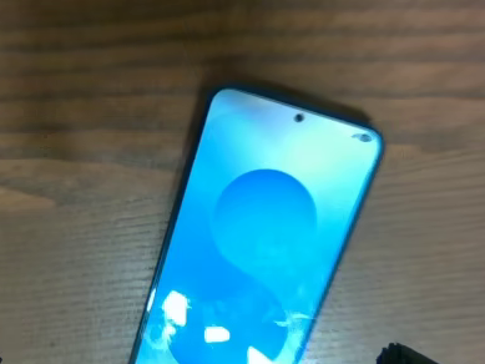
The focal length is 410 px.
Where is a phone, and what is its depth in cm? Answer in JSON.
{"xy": [283, 163], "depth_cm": 16.5}
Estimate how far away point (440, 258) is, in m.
0.183
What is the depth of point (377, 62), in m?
0.163
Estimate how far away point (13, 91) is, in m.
0.168
